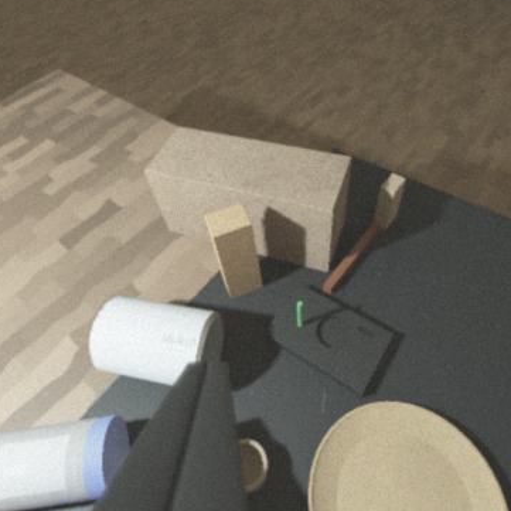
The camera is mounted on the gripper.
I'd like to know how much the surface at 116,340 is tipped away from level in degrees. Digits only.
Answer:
30
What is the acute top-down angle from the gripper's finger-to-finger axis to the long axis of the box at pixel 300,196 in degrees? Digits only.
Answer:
21
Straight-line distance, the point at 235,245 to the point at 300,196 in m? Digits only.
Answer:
0.08
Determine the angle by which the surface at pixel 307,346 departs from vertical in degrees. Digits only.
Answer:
90
